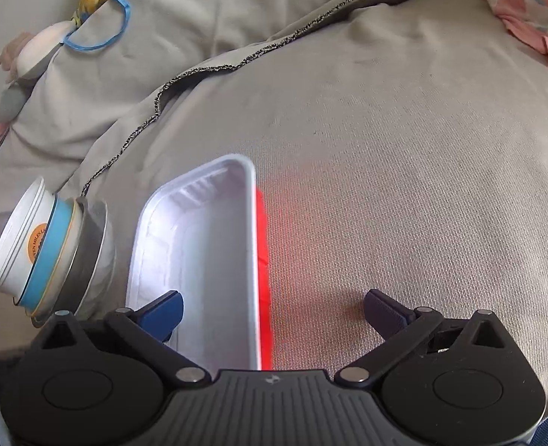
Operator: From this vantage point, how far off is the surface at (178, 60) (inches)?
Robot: Approx. 18.2in.
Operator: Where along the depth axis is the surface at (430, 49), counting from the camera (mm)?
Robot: Approx. 223mm.
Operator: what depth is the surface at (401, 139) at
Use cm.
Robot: Approx. 18.8cm.
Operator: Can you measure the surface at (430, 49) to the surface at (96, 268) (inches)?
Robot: Approx. 16.3in.
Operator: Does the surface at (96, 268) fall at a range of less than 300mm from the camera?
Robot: Yes.
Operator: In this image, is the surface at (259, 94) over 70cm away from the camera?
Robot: No.
